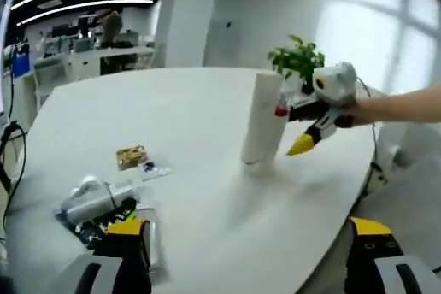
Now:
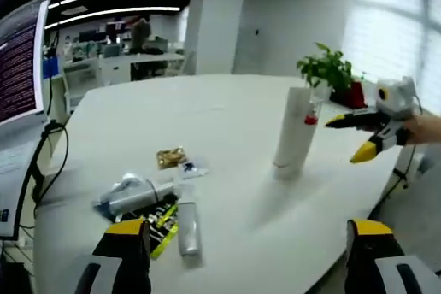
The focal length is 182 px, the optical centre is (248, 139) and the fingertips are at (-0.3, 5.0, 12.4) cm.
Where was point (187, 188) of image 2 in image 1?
[146, 191]
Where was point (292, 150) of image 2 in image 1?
[261, 145]
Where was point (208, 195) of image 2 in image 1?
[170, 198]
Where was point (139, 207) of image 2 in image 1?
[98, 214]
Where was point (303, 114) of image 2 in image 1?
[273, 105]
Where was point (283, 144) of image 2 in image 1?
[251, 139]
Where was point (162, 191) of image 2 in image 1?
[120, 196]
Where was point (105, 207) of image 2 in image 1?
[64, 215]
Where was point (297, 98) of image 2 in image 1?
[265, 86]
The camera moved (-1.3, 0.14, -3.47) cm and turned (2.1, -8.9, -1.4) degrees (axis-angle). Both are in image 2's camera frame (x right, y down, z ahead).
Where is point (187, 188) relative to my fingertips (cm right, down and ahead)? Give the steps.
In image 1: (146, 191)
Lens distortion: too large to triangulate
Depth ≈ 27.6 cm
Right of the camera ≈ -9.9 cm
Down from the camera ≈ 7.8 cm
From the fingertips = (right, down, depth) - fingertips = (-9.9, 7.8, 27.6) - (-0.3, 5.0, 12.4) = (-9.6, 2.8, 15.2) cm
Between the fingers? no
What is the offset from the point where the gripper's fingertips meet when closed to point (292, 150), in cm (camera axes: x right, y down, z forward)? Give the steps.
In image 1: (261, 145)
Lens distortion: small
With the camera's turn undone = (261, 145) rotated by (-2.1, 8.9, 1.4) degrees = (290, 153)
Disparity in y = 153 - 150 = 3 px, too small to triangulate
Depth ≈ 34.3 cm
Right of the camera = (x - centre x) · depth / focal length = (292 - 248) · 34.3 / 182 = 8.3 cm
Down from the camera = (y - centre y) · depth / focal length = (150 - 139) · 34.3 / 182 = 2.1 cm
From the fingertips = (right, down, depth) - fingertips = (8.3, 2.1, 34.3) - (-0.3, 5.0, 12.4) = (8.6, -2.9, 21.9) cm
Between the fingers? no
